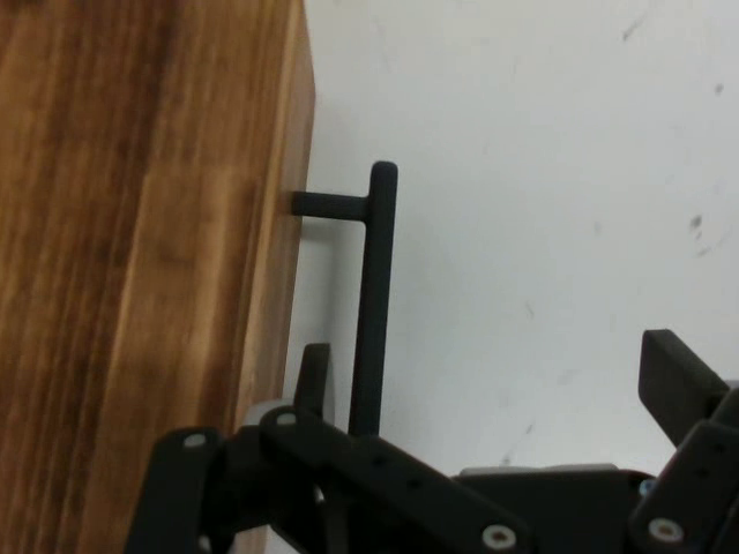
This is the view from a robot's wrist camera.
Does this frame include the handle? Yes or no?
Answer: yes
In this image, is point (313, 311) over 270 mm away from the camera? Yes or no?
Answer: yes
the depth at the box at (140, 278)? Tell me briefly. Don't guess: give "absent" if it isn't shown.
Answer: Maybe 284 mm.
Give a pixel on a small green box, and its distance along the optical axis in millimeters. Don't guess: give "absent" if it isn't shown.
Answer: absent
